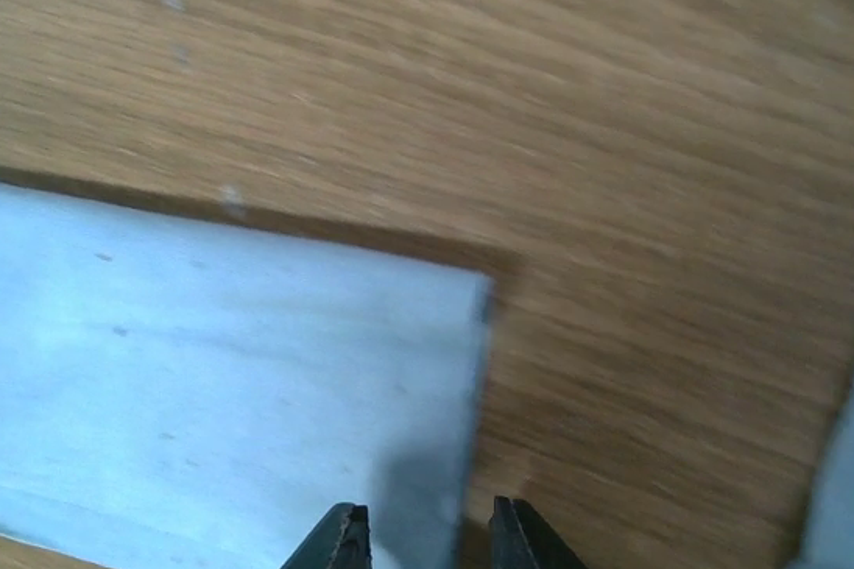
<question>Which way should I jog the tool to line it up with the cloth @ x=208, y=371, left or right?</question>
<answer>left</answer>
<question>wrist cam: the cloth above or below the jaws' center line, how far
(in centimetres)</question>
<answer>1.8 cm up</answer>
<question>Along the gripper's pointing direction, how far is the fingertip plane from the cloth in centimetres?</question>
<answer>2.1 cm</answer>
